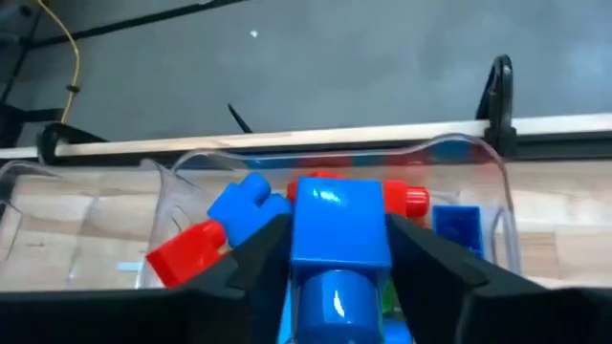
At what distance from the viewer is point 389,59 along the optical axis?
1.39 m

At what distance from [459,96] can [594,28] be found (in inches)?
20.07

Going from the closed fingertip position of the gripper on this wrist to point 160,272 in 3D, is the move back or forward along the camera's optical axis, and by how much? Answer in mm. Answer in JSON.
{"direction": "forward", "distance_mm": 131}

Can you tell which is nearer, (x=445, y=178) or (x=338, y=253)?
(x=338, y=253)

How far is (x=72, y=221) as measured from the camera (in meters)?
0.44

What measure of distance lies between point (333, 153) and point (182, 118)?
1577mm

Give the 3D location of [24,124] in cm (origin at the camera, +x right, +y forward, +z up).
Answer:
(-202.7, 217.4, 34.0)

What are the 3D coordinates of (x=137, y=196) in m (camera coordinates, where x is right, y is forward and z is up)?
(-0.235, 0.417, -0.032)

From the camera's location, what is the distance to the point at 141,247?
390 mm

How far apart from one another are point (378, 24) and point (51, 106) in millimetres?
2234

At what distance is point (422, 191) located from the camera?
0.901ft

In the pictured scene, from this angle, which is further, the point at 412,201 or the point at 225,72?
the point at 225,72

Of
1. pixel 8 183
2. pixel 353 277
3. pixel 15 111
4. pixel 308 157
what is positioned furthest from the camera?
pixel 15 111

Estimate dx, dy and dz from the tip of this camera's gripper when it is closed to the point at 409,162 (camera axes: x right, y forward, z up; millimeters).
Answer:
(87, 200, 28)

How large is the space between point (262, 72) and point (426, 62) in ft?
2.64

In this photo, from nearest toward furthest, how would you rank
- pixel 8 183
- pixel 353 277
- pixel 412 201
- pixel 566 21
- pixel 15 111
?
1. pixel 353 277
2. pixel 412 201
3. pixel 8 183
4. pixel 566 21
5. pixel 15 111

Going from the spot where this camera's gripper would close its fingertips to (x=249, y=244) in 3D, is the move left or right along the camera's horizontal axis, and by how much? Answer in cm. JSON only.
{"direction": "left", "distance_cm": 2.7}

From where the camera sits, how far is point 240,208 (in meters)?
0.28

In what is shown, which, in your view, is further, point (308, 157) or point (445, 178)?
point (308, 157)

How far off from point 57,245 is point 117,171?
0.438 ft

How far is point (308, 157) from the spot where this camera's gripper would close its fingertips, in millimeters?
225

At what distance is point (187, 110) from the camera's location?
5.572ft

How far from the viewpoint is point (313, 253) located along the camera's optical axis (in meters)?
0.09

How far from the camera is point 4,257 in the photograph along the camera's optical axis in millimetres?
469

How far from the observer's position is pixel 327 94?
4.730 feet

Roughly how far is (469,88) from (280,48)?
94.3 centimetres

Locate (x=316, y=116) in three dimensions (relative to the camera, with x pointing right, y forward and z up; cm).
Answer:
(2.0, 142.5, 26.0)
